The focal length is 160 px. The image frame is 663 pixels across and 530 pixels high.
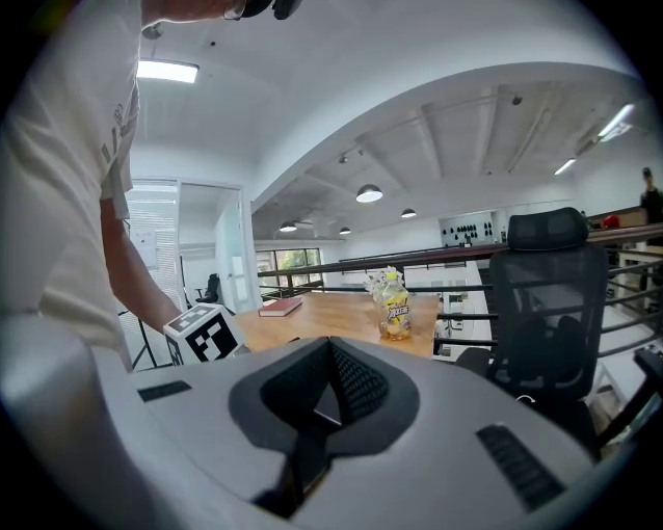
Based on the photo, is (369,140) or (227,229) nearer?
(227,229)

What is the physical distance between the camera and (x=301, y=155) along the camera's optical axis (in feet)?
4.684

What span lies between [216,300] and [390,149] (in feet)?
20.639

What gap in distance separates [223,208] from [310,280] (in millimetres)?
4699

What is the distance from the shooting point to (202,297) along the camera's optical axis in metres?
3.652

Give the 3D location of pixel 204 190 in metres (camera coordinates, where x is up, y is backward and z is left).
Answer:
(1.095, -1.820, 1.898)

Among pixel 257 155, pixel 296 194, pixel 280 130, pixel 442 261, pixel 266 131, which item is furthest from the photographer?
pixel 296 194

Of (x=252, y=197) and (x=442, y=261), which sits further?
(x=252, y=197)

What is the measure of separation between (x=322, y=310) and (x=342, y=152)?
3.400 meters

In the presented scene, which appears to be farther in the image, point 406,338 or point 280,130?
point 280,130

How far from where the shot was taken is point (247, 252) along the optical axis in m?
2.227

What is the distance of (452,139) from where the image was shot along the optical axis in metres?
2.661

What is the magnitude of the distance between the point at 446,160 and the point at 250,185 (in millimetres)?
5365

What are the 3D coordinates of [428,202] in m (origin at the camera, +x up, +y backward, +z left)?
(2.432, -5.242, -3.770)

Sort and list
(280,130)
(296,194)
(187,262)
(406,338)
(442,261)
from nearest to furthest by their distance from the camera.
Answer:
(406,338), (442,261), (280,130), (187,262), (296,194)

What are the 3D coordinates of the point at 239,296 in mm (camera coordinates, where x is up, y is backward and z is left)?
(-546, -2435, 1569)

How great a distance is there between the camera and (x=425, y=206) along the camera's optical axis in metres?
5.350

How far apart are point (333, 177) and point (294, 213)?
213.7 centimetres

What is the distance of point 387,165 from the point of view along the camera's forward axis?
13.280 feet

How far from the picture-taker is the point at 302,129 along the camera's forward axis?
1.426m

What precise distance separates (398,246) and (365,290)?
19.424ft

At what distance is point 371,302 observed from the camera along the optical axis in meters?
0.826

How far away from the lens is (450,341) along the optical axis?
83.5 centimetres
